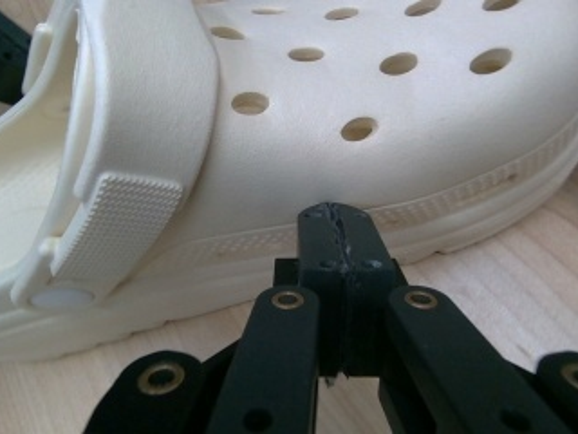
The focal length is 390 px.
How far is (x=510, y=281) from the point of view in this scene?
13.2 centimetres

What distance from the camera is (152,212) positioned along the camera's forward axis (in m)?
0.087

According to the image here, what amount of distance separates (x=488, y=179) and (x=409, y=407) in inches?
2.67

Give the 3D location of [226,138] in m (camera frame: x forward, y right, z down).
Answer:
(0.086, -0.014, -0.017)

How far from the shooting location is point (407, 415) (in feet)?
0.218

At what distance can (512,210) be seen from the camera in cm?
12.4

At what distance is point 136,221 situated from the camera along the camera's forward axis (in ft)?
0.287

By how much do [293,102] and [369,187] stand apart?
0.028m

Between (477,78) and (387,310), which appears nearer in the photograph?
(387,310)

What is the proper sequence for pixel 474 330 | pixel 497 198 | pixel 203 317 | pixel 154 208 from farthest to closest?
pixel 203 317
pixel 497 198
pixel 154 208
pixel 474 330

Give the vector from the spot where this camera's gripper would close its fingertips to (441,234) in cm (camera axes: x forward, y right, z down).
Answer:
(0.7, 3.5, -0.1)

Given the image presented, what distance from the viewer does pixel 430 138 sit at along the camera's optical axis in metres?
0.094

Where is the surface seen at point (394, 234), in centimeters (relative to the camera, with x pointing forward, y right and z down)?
(11.7, 3.2, 0.5)

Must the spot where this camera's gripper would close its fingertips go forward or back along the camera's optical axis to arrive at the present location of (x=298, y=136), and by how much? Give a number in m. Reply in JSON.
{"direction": "back", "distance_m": 0.021}

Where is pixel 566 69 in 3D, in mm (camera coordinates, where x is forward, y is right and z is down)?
(93, 68, -36)

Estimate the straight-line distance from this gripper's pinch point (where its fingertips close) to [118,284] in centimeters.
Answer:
6.3

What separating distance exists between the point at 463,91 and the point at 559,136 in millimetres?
34

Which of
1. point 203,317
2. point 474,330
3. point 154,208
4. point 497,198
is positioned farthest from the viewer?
point 203,317

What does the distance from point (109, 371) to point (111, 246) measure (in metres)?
0.088

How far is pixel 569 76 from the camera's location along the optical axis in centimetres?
9.4

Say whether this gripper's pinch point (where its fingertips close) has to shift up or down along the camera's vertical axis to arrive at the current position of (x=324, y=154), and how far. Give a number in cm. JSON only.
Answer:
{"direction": "up", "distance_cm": 2.1}

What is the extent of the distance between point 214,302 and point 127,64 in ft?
0.301

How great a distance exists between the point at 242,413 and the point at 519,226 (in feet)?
0.406

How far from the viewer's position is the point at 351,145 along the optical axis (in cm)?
9.3

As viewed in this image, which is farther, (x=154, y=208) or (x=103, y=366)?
(x=103, y=366)

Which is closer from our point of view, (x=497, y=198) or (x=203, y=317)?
(x=497, y=198)

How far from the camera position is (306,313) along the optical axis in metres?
0.068
